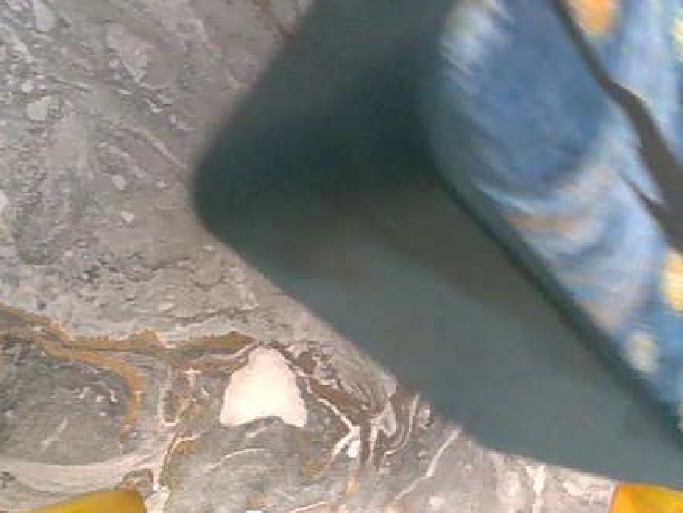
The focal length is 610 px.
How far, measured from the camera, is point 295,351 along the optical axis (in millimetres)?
144

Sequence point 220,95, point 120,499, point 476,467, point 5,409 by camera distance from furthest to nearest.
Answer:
point 476,467 > point 220,95 > point 5,409 > point 120,499

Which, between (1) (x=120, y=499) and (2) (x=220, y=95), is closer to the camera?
(1) (x=120, y=499)

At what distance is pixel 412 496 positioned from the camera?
0.163 m

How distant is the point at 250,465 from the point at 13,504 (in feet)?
0.155

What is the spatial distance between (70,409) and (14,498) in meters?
0.018

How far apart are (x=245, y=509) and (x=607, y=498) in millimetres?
149

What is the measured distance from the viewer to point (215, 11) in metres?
0.136

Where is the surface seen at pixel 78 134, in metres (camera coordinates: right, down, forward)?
(-0.050, -0.023, 0.118)

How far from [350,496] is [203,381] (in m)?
0.051

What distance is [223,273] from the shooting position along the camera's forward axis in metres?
0.134

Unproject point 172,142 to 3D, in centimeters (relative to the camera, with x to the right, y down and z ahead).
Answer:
(-3.5, -2.3, 12.9)

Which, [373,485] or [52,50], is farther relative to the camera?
[373,485]

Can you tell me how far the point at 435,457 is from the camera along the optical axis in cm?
16.9

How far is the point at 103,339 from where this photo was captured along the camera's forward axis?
4.66 inches

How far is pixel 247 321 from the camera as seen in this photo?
0.448ft

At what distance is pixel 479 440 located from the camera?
0.573 ft

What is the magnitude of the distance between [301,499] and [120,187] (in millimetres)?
81

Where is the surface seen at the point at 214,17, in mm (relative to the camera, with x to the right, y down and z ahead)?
(-27, -52, 136)

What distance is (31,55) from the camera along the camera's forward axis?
114mm

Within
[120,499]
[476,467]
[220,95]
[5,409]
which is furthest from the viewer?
[476,467]

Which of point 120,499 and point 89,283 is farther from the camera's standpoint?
point 89,283

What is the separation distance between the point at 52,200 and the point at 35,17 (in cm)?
3.3
